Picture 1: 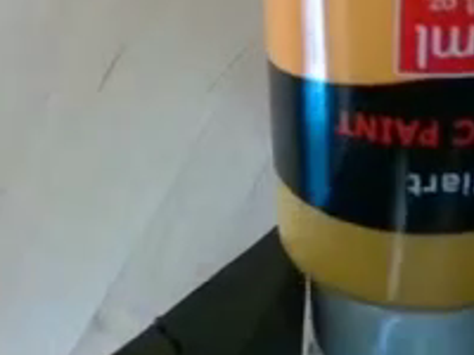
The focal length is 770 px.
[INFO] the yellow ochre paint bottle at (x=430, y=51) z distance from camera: 0.063 metres
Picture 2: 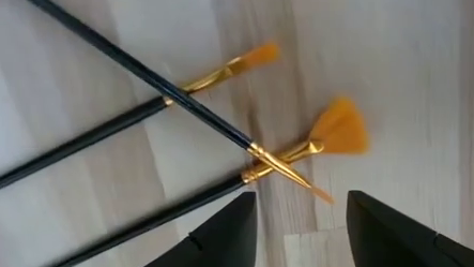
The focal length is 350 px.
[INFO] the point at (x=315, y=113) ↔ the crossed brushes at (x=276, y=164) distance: 0.024 metres
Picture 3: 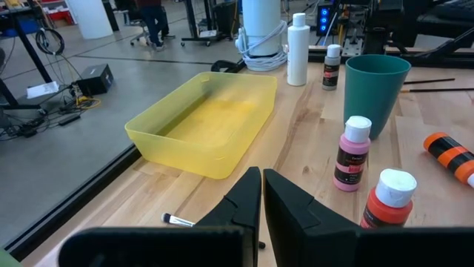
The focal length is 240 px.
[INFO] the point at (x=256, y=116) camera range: 0.412 metres
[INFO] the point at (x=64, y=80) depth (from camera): 2.959 metres
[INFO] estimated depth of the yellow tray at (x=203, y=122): 0.497 metres
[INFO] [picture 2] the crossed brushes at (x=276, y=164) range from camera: 0.130 metres
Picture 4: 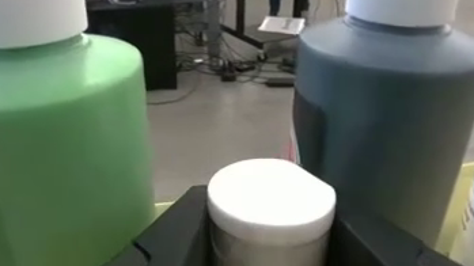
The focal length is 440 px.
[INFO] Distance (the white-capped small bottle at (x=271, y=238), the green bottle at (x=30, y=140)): 0.050 metres
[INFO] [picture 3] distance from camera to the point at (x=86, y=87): 2.736 metres
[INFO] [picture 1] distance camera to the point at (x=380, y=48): 0.064 metres
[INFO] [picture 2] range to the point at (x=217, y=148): 0.132 metres
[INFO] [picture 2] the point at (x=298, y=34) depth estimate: 0.114 metres
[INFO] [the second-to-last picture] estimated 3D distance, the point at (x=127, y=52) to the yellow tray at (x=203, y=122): 3.838 metres
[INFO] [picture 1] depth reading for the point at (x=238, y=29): 0.098 metres
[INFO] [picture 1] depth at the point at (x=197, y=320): 0.079 metres
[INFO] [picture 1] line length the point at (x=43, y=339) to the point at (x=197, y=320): 0.061 metres
